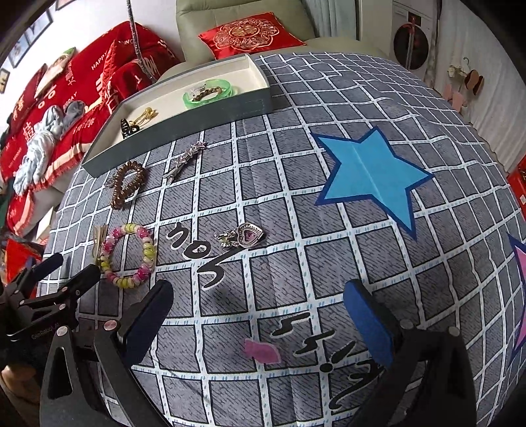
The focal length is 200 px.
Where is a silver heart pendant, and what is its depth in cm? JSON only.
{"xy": [251, 235], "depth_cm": 14.8}
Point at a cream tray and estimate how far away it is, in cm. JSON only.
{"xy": [251, 100], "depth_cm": 19.8}
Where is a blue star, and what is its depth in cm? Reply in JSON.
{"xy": [368, 169], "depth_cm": 15.9}
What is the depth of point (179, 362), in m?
0.111
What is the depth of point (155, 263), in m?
0.151
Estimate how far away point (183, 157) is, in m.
0.194
